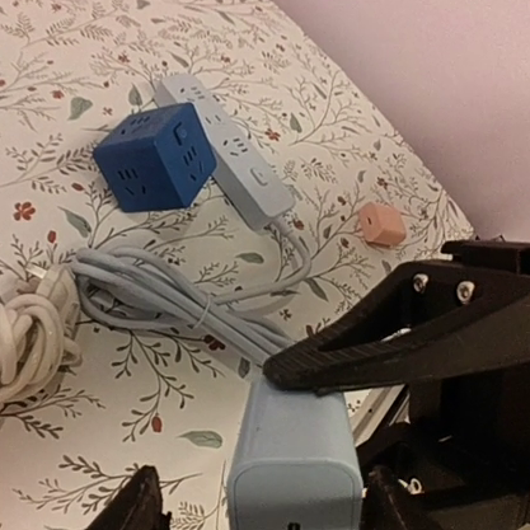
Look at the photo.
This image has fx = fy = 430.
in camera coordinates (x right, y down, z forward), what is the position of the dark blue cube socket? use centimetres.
(-7.0, -6.8, 27.1)
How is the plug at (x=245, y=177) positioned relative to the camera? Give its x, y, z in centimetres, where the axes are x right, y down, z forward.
(-1.5, -7.7, 36.8)
